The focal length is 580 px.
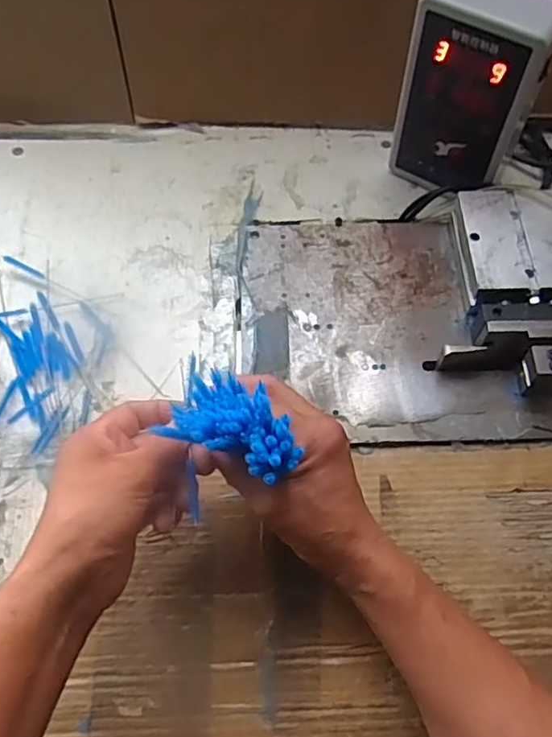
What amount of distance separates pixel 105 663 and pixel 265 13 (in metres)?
0.598

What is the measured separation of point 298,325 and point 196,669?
28.1 cm

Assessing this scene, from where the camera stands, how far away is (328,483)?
355 mm

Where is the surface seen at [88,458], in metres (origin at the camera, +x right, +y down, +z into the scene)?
(-0.109, 0.052, 0.342)

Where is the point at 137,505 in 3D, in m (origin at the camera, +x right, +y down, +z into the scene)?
(-0.079, 0.079, 0.335)

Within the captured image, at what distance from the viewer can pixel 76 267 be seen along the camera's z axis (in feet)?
1.855

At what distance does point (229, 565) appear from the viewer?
0.423 m

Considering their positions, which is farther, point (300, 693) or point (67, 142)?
point (67, 142)

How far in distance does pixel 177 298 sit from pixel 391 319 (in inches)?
7.77

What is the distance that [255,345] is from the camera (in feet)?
1.656

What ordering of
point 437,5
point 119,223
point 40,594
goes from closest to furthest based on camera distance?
point 40,594
point 437,5
point 119,223

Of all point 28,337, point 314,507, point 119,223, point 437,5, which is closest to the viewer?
point 314,507

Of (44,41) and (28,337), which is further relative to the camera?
(44,41)

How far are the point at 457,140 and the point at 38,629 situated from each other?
0.511 metres

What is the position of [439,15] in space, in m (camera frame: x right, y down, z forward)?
(0.130, -0.280, 0.462)

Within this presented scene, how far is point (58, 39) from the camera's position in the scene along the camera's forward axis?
61.7cm

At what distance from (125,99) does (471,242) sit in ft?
1.322

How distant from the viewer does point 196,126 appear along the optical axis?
2.149 ft

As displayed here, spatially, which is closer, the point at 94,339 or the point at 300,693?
the point at 300,693

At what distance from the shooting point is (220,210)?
597 millimetres

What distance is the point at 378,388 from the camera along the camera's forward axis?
19.07 inches

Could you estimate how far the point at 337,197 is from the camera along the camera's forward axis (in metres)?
0.602

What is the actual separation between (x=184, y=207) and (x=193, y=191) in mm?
23
